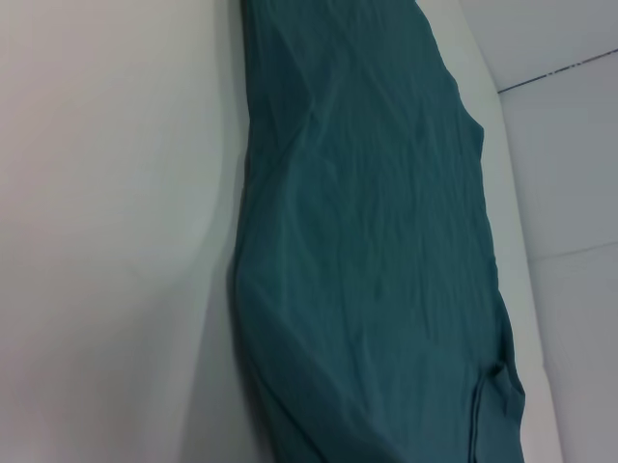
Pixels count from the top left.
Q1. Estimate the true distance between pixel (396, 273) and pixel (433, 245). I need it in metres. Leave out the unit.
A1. 0.115

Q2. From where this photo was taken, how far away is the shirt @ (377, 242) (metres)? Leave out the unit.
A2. 0.412

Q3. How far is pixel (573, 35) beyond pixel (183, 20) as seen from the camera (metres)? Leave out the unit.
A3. 0.787

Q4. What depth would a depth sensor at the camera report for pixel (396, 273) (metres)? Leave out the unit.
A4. 0.430

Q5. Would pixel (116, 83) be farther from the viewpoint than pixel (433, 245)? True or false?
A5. False.

